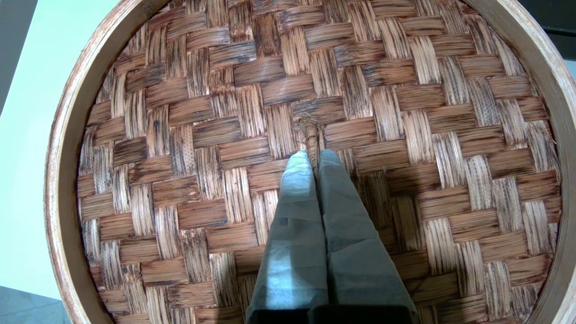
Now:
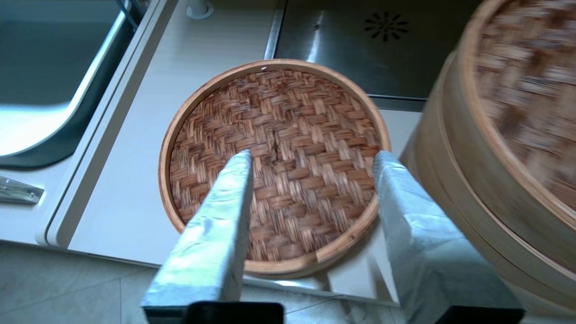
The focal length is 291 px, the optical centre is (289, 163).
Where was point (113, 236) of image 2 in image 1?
[14, 274]
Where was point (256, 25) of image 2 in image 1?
out of view
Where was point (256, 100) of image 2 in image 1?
[270, 33]
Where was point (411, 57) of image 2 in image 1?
out of view
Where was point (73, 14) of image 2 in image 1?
out of view
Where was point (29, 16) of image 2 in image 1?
out of view
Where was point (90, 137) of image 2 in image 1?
out of view
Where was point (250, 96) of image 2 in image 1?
[256, 19]
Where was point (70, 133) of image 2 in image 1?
out of view
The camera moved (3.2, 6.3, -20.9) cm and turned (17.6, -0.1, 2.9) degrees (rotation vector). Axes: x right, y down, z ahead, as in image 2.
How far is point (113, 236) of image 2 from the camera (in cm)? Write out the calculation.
Match in image 1: (14, 274)
Lens distortion: small
With the camera's turn undone = (14, 274) rotated by (-17.6, 0.1, -2.9) degrees = (-31, 412)
Shift in y = 412 − 236 = 176 px
Pixels from centre = 412 − 163 = 249 px
Depth = (focal length × move down − pixels from centre × move ahead) / shift = (291 × 6.3 − 249 × (-20.9)) / 176 = (1833.3 − (-5204.1)) / 176 = 7037.4 / 176 = 40.0 cm
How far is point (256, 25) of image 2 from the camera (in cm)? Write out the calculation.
Match in image 1: out of view, so can't triangulate
Depth ≈ 53.6 cm
